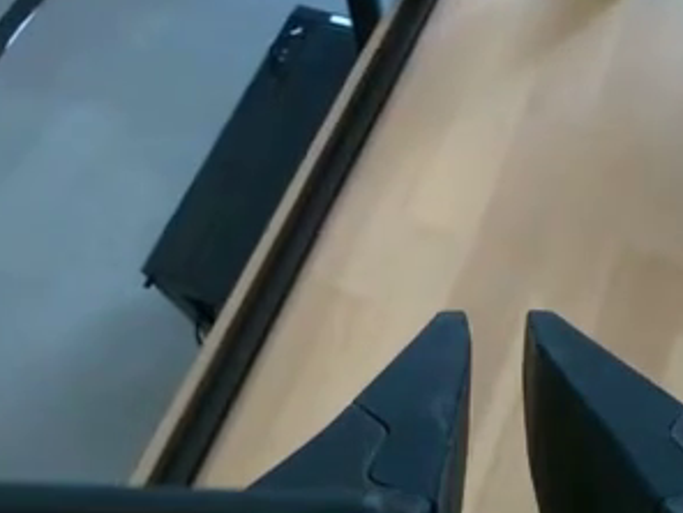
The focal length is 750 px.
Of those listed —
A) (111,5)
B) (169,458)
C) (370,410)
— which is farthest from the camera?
(111,5)

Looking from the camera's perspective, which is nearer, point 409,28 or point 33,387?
point 409,28

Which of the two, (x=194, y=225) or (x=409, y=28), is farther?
(x=194, y=225)

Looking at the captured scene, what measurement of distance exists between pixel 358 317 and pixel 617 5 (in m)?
0.325

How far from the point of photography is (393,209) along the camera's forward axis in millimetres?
518

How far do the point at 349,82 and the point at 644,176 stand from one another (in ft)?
0.738

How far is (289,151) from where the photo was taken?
91.8 centimetres

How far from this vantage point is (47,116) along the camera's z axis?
1.676m

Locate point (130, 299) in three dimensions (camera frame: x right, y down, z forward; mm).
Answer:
(-387, 77, 1448)

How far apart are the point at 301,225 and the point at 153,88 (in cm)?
126.2

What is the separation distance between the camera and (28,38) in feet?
5.884

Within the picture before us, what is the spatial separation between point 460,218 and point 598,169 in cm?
10.4

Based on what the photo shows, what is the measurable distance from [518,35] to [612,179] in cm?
14.4

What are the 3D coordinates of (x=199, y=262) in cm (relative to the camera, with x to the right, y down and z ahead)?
(-16.1, 0.5, 89.3)

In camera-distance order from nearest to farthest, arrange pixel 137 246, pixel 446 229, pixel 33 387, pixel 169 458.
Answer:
pixel 169 458 → pixel 446 229 → pixel 33 387 → pixel 137 246

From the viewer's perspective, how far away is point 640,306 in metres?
0.461

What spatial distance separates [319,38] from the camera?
0.993 m

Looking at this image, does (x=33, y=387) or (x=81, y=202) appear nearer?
(x=33, y=387)

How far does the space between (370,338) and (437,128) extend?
0.165 metres

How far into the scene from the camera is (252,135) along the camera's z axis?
37.62 inches

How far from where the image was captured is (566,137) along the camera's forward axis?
1.710 ft

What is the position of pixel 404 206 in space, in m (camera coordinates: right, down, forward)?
(0.045, -0.035, 0.517)

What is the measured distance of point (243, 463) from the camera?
1.513ft
